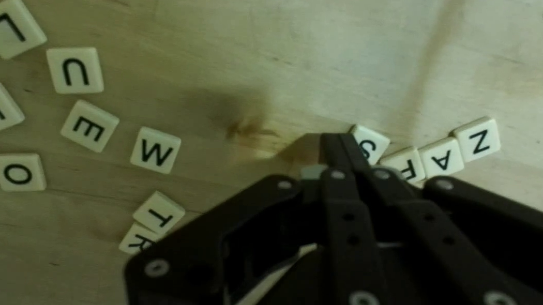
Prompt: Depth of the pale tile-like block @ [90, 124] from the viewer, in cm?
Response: 16.4 centimetres

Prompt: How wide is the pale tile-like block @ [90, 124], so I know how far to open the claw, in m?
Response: 0.019 metres

